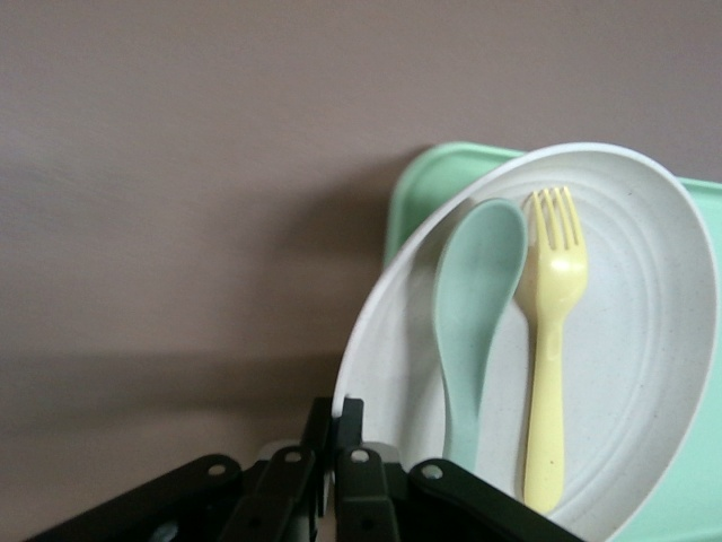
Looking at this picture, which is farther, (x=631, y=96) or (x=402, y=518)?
(x=631, y=96)

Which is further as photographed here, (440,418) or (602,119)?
(602,119)

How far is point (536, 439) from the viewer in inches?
8.01

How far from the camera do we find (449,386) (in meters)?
0.17

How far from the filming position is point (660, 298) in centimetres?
20.6

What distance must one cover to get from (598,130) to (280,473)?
241mm

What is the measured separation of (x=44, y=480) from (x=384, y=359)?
15.5 centimetres

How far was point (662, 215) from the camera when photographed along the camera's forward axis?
0.608 feet

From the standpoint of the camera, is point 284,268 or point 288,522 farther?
point 284,268

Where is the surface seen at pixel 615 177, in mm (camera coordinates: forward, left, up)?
(174, -100, 39)

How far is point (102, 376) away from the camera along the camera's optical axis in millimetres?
186

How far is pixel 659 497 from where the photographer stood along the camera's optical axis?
0.30 m

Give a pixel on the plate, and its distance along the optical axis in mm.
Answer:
(654, 373), 215 mm

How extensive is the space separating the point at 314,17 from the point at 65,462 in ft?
0.72

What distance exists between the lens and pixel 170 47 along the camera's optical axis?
17.6cm

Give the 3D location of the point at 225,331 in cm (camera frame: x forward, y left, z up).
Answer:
(19.8, 6.3, -2.5)

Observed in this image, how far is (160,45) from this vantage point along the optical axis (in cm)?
17.5

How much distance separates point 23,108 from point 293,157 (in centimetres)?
10.3
